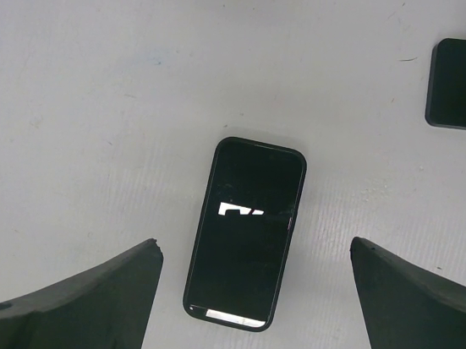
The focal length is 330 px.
Along the gripper's pointing direction, the black phone seen at column 245, row 232 lies ahead of the fingertips by 7 cm.
Relative to the jaws, the side-to-side position of the black phone seen at column 245, row 232 is 1 cm left.
